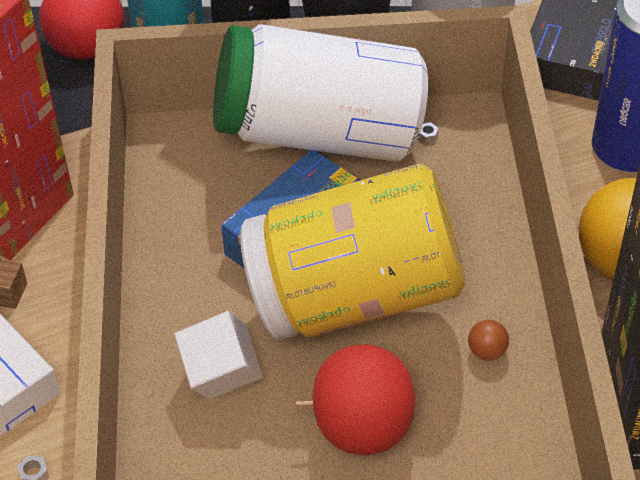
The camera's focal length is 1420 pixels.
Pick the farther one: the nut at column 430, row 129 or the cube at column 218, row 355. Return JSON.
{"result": "nut"}
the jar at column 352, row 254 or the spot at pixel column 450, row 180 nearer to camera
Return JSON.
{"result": "jar at column 352, row 254"}
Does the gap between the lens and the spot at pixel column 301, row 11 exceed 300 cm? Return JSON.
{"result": false}
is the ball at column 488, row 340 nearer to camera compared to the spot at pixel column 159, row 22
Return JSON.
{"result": true}
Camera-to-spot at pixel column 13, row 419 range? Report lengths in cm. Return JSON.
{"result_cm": 86.9}
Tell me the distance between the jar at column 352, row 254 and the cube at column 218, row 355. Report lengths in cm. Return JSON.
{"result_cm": 10.3}
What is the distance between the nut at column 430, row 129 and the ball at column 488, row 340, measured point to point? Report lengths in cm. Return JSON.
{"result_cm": 20.3}
